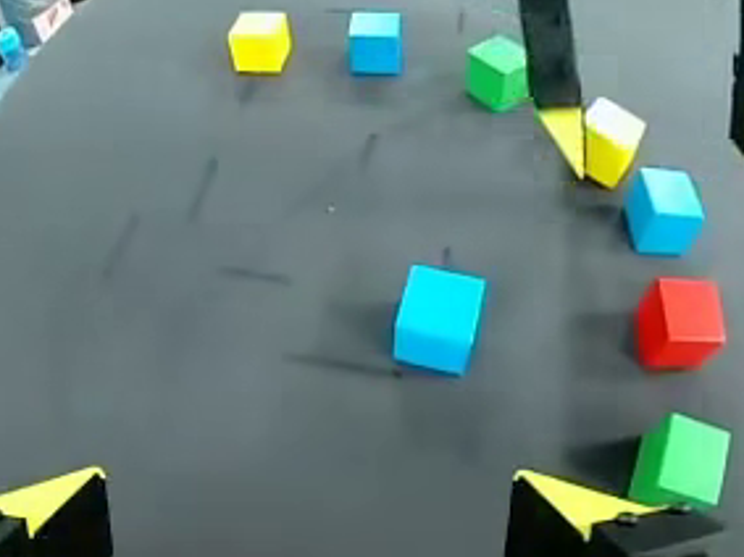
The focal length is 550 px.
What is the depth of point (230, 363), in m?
0.237
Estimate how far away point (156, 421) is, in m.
0.226
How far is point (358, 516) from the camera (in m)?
0.196
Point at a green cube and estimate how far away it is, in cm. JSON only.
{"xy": [500, 56], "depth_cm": 28.4}
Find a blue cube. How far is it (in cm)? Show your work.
Location: (442, 303)
Opposite edges: (426, 365), (450, 271)
Span in pixels = √((450 − 426)² + (365 − 271)²) = 97 px
True span ≈ 3.8 cm
Depth = focal length × true span ÷ span in pixels = 550 × 3.8 ÷ 97 = 21.5 cm
